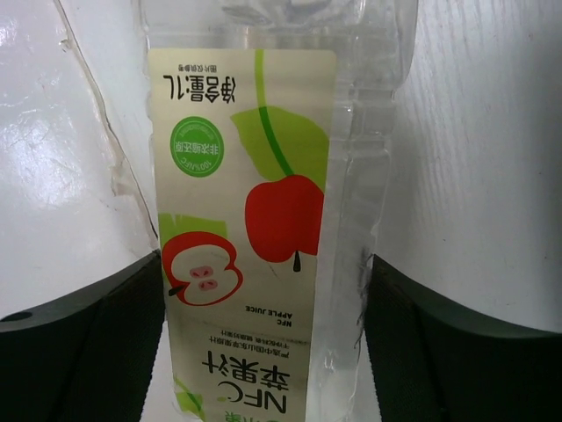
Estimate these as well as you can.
pixel of the red-green apple label: (x=250, y=229)
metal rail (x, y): not in the image
